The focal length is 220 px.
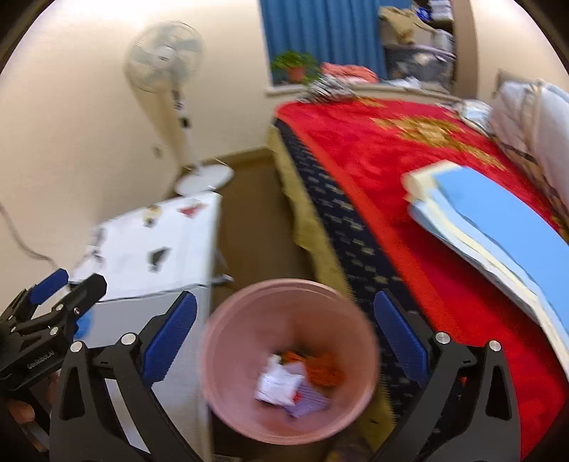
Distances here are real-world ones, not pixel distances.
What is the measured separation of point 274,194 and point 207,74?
3.053ft

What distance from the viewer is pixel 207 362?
0.258 meters

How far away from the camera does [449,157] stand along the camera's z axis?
32.6 centimetres

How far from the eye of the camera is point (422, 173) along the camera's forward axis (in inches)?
7.84

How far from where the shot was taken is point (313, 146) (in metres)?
0.443

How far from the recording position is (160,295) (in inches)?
13.39

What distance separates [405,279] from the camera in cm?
18.4

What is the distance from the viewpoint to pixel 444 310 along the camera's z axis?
14.3 cm

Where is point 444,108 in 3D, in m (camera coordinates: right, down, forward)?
(0.912, -0.714, 0.840)

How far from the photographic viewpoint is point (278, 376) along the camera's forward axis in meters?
0.381

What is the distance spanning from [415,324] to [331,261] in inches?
11.84

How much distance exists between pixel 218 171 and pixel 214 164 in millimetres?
151

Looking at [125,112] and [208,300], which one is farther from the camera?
[125,112]

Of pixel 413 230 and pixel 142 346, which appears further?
pixel 413 230

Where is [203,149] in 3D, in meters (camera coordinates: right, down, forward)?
(-0.587, -0.604, 1.418)

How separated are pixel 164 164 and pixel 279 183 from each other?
762mm

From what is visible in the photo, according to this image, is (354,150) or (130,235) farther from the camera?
(130,235)

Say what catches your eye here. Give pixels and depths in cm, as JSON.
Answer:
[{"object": "round pink plastic bin", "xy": [370, 341], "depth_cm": 25.0}]
